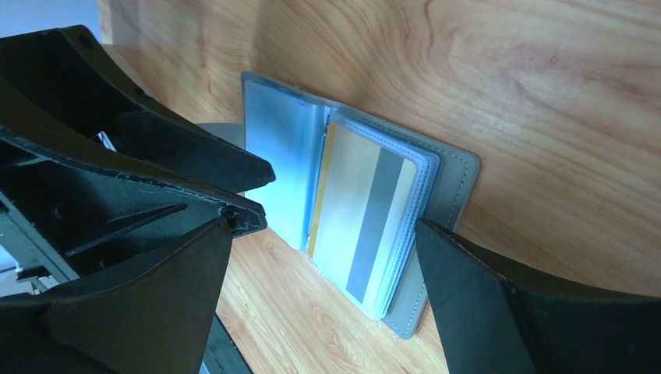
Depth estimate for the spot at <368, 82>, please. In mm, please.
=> Somewhere near 159 mm.
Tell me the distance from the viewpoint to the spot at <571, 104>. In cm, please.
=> 10.4 cm.
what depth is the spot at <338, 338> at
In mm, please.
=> 225 mm, roughly.
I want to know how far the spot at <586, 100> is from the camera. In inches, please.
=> The camera is 4.0 in from the spot at <586, 100>.
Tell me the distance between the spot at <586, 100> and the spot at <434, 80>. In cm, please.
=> They're about 5.2 cm apart.
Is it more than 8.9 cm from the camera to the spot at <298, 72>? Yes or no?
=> yes
